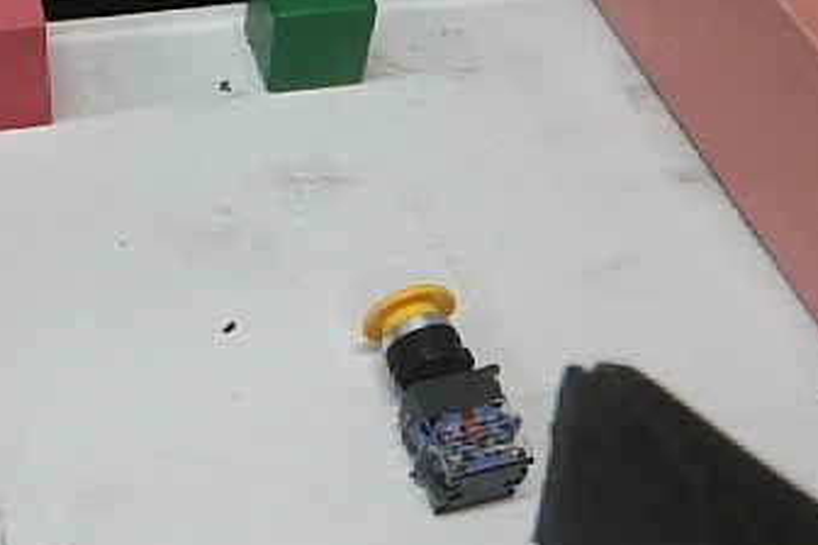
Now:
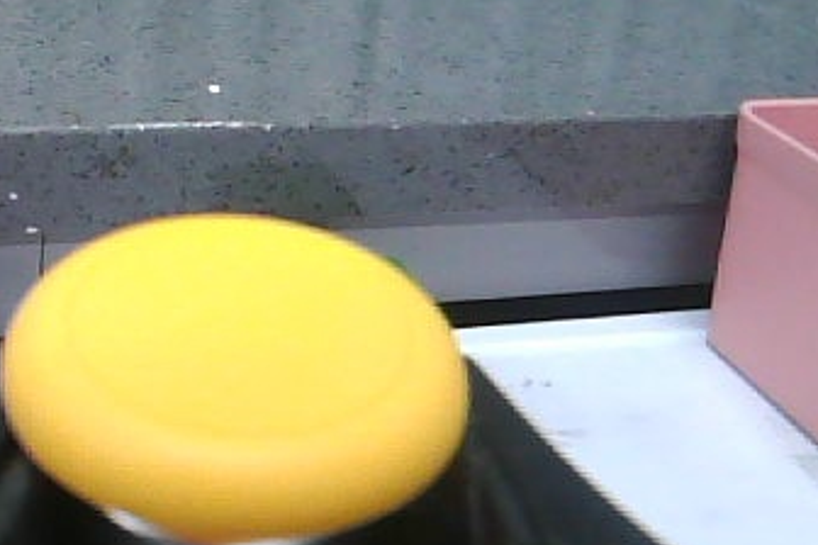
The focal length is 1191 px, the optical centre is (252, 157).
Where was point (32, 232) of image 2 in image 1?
out of view
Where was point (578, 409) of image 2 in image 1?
[477, 52]
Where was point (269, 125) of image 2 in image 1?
out of view
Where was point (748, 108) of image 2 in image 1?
out of view
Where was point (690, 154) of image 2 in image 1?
out of view
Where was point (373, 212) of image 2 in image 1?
out of view
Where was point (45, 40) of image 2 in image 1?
out of view
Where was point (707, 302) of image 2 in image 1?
out of view
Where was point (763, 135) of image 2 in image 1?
out of view
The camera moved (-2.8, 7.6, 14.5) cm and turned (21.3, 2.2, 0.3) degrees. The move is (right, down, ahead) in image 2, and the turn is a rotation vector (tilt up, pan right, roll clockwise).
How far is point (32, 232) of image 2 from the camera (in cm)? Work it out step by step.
In image 1: out of view, so can't triangulate
Estimated depth: about 40.2 cm
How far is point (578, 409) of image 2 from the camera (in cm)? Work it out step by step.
In image 1: (477, 52)
Lens distortion: small
Without the rotation = (477, 52) rotated by (-21.3, -2.2, -0.3) degrees = (438, 503)
Shift in x = 438 - 578 = -140 px
Pixels from centre = 438 - 252 = 186 px
Depth = (focal length * move right - pixels from centre * move ahead) / shift = (1191 * (-2.8) - 186 * 14.5) / (-140) = (-3334.8 - 2697) / (-140) = -6031.8 / (-140) = 43.1 cm
